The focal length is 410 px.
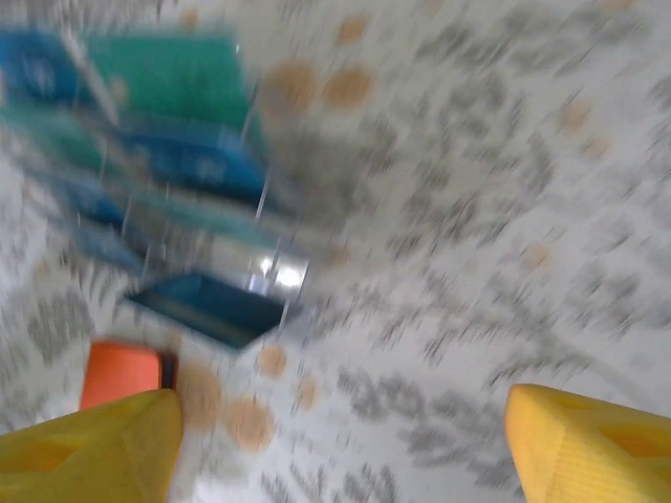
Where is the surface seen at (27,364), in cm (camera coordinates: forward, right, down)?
(31.2, -23.9, 8.7)

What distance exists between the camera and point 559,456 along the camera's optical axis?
0.073 m

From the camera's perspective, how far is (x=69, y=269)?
1.018 feet

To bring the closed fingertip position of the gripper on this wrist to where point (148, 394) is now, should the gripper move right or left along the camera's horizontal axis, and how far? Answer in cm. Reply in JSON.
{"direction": "left", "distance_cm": 4.1}

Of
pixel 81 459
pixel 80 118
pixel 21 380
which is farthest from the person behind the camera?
pixel 21 380

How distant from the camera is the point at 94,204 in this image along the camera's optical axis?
0.746 ft

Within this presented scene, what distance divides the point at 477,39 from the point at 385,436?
0.681ft

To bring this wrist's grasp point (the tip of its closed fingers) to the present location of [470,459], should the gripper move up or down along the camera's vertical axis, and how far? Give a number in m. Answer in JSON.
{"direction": "down", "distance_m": 0.058}

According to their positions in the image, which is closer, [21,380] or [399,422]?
[399,422]

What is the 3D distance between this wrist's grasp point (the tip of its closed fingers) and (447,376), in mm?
112

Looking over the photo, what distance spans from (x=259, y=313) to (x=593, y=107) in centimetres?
19.0

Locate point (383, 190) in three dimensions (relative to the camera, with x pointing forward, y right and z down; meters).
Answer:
(0.219, 0.024, -0.033)

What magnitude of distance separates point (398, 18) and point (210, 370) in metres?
0.234

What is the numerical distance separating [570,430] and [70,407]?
0.325 metres

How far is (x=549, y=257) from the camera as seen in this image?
0.598 ft

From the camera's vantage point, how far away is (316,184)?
0.776ft

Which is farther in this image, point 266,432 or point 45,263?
point 45,263

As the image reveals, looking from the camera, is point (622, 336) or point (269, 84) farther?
point (269, 84)

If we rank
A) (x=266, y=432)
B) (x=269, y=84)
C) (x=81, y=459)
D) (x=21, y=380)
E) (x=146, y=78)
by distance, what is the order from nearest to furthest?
(x=81, y=459)
(x=146, y=78)
(x=266, y=432)
(x=269, y=84)
(x=21, y=380)

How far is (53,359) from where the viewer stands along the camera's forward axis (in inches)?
11.83

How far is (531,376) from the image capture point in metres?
0.178

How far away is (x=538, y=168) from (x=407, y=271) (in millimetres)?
79

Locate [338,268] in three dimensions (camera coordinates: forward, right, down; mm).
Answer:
(222, 0, 10)

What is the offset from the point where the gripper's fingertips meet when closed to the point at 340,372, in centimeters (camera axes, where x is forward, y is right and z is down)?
(11.9, 0.0, 2.7)

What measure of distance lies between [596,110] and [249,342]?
191mm

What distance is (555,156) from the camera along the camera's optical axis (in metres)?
0.188

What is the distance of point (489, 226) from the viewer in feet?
0.639
